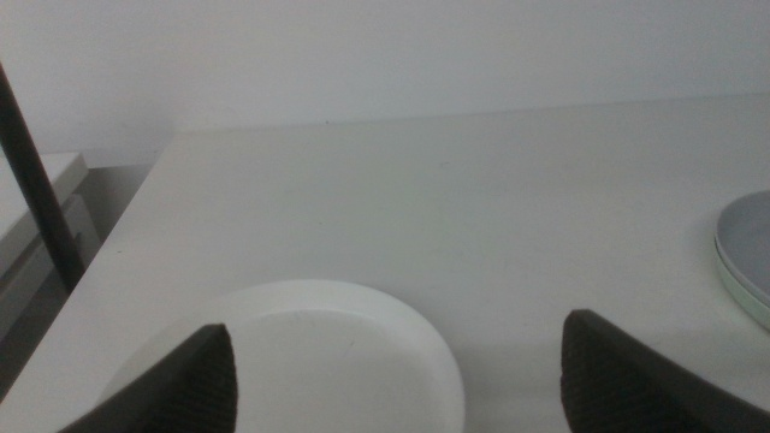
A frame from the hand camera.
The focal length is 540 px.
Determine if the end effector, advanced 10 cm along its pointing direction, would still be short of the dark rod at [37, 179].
yes
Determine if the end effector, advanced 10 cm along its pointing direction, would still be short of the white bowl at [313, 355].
yes
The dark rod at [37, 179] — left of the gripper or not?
yes
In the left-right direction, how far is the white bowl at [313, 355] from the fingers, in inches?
left by 1.8
